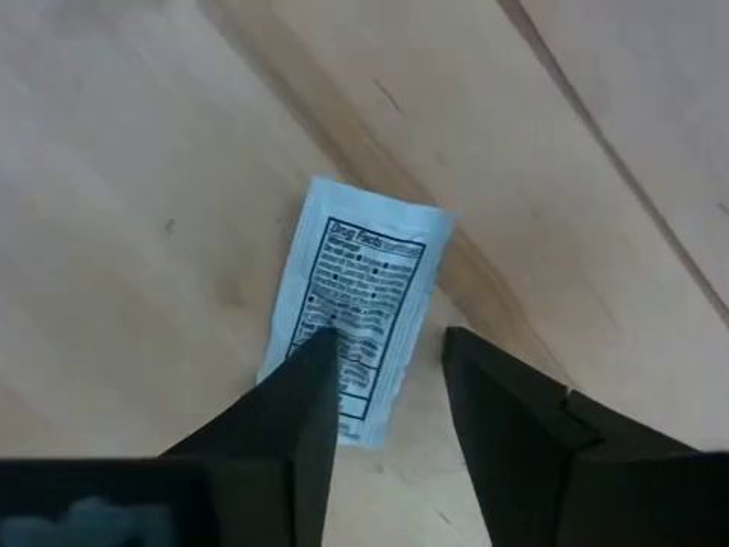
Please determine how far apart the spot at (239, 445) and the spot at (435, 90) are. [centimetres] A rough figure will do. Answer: About 7 cm
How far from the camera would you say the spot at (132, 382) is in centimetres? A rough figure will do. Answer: About 10 cm
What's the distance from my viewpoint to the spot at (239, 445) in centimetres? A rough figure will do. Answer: About 6 cm
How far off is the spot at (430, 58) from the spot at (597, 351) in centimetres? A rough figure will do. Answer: About 7 cm
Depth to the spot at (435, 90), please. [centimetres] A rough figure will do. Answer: About 9 cm
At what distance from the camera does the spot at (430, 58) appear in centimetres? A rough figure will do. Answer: About 9 cm
